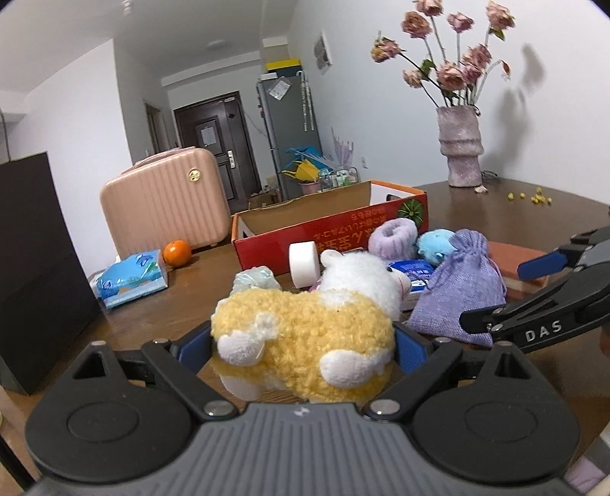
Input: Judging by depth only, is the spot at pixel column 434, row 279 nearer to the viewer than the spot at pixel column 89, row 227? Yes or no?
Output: yes
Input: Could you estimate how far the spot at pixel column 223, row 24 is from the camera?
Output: ~96.3 in
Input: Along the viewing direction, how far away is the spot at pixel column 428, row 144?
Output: ~46.4 in
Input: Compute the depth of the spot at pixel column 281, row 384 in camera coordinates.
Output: ~4.7 in
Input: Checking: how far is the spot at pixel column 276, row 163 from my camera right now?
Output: ~120.2 in
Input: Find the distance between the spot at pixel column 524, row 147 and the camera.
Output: ~24.7 in
